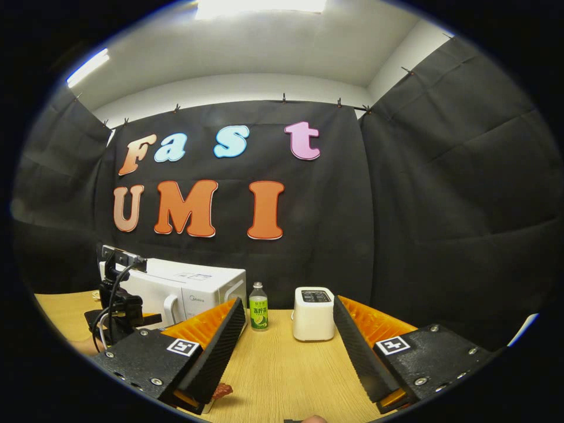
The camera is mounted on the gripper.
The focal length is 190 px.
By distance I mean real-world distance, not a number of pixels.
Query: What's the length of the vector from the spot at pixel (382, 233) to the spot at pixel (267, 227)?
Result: 54.3 centimetres
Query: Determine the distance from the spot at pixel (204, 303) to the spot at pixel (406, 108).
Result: 115.3 centimetres
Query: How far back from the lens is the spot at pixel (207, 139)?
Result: 90.7 centimetres
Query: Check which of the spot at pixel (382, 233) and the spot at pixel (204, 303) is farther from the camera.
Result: The spot at pixel (382, 233)
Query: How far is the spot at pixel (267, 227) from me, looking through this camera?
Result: 82.9 centimetres
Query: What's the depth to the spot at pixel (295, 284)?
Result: 78.5 centimetres
